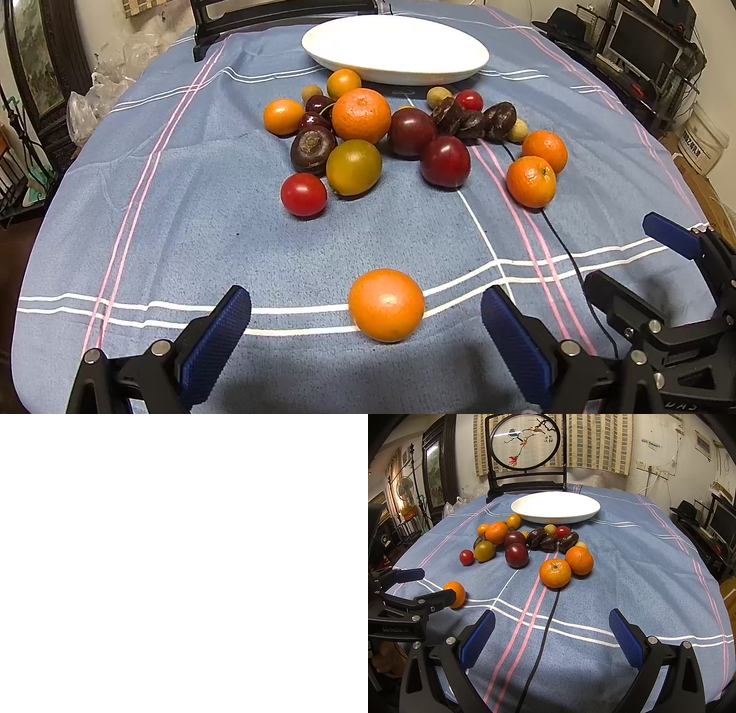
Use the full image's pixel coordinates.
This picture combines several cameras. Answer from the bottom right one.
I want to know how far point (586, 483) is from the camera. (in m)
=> 1.044
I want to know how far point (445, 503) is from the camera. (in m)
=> 1.140
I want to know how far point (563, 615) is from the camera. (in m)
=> 0.163
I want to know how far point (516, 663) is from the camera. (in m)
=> 0.115
